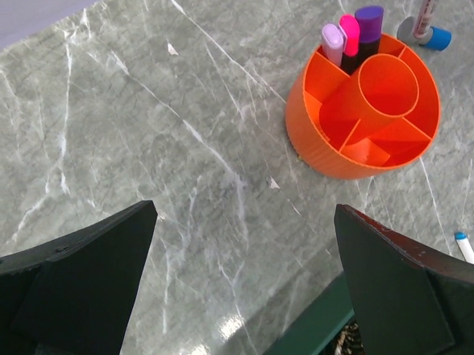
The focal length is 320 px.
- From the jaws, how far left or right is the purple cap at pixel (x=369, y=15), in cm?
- Approximately 10.7cm to the right.
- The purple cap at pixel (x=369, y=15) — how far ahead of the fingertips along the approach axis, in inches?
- Close to 8.5in.
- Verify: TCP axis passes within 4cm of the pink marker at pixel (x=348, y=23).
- Nope.
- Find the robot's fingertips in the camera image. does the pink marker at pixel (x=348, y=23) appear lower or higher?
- The pink marker at pixel (x=348, y=23) is higher in the camera image.
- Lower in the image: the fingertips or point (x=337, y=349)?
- In the image, point (x=337, y=349) appears lower than the fingertips.
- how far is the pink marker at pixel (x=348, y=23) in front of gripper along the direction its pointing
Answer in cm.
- Roughly 20.5cm ahead of the tips.
